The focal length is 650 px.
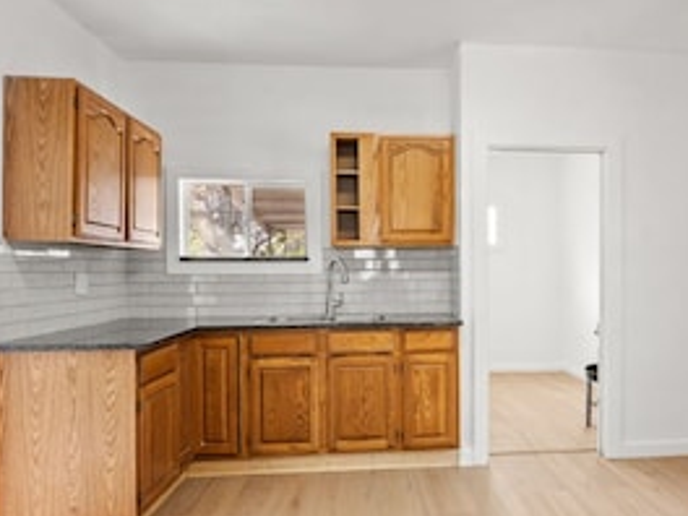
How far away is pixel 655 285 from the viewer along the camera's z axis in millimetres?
4195

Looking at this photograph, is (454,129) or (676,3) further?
(454,129)

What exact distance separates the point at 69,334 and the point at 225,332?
934mm

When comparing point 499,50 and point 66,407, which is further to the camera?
point 499,50

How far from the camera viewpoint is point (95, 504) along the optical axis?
3.16 metres

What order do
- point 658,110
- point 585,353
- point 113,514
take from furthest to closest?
point 585,353
point 658,110
point 113,514

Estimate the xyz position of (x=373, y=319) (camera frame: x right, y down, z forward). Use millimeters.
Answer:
(261, 444, 4771)

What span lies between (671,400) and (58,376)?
367 centimetres

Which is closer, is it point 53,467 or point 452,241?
point 53,467

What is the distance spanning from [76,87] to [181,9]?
87 centimetres

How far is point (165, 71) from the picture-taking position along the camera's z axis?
4.96 m

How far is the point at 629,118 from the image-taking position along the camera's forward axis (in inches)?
166

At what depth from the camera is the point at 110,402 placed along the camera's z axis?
10.5 feet

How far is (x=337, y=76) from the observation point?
488cm

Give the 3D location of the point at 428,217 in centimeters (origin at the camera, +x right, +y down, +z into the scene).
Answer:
(61, -28, 442)

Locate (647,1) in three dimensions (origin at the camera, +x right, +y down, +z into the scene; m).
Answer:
(1.68, -1.41, 3.39)

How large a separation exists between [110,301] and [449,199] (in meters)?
2.35

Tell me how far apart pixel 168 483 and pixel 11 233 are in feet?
5.04

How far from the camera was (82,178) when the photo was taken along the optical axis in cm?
332

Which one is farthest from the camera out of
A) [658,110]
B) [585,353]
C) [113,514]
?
[585,353]

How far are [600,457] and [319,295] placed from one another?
2268 millimetres

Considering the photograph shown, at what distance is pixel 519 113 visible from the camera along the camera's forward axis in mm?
4250

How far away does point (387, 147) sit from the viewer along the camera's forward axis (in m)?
4.44
